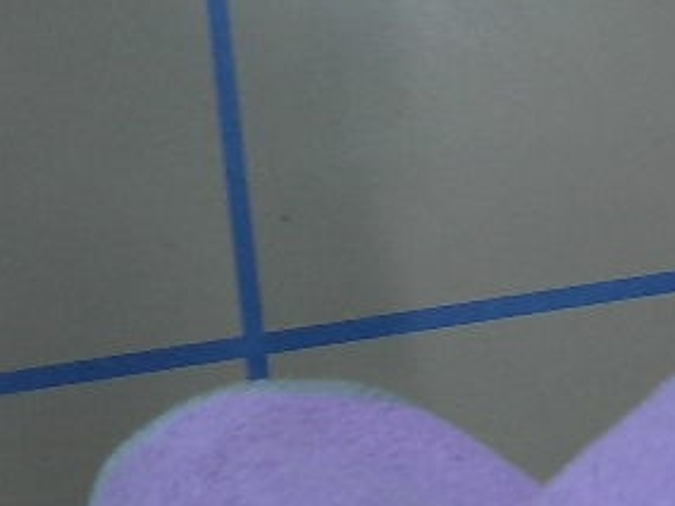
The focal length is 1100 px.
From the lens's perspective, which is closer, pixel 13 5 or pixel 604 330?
pixel 604 330

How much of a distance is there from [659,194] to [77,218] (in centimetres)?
27.3

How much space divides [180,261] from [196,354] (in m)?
0.044

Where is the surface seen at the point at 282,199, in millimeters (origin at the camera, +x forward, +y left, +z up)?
(522, 25, 25)

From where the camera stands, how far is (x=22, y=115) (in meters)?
0.533

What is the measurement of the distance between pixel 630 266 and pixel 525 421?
88 mm

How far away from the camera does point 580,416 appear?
1.647 ft

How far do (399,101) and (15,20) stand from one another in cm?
18.5

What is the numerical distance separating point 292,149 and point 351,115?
0.106 feet

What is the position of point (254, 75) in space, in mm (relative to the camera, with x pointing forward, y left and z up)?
(530, 39, 85)

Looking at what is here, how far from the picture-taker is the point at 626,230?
20.15 inches

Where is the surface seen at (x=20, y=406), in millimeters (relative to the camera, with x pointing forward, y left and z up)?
(515, 141, -69)

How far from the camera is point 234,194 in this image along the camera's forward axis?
52.3 cm

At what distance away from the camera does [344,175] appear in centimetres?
52.2

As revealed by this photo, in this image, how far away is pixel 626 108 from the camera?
0.519 metres

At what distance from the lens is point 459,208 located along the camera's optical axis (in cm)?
51.7

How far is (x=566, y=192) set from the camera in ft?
1.692

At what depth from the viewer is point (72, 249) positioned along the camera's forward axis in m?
0.523

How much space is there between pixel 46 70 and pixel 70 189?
0.192 feet
